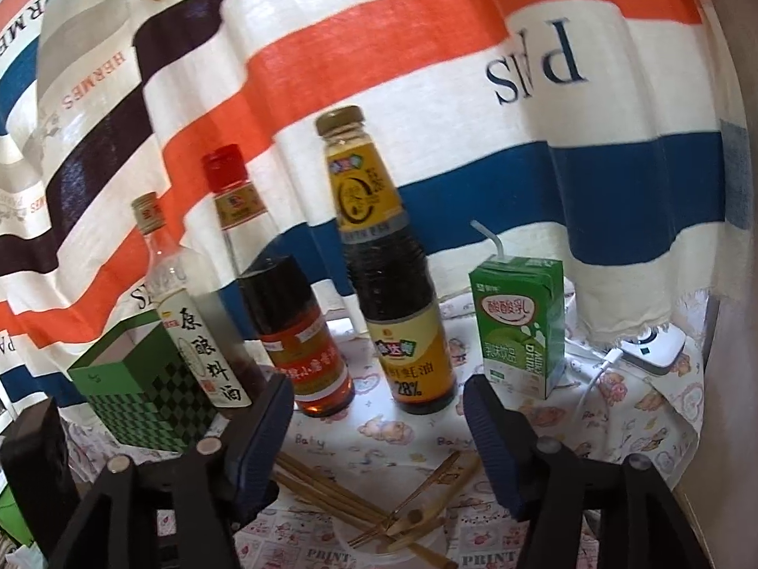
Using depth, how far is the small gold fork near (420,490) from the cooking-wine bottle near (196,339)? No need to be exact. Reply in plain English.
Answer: The distance is about 25 centimetres.
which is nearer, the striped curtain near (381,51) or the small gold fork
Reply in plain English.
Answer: It looks like the striped curtain is nearer.
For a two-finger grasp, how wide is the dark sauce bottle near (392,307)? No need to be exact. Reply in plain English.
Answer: About 5 centimetres, judging by the image.
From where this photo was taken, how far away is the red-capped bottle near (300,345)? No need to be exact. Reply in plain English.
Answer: 27 centimetres or so.
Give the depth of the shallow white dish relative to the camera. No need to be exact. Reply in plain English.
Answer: The shallow white dish sits about 21 centimetres away.
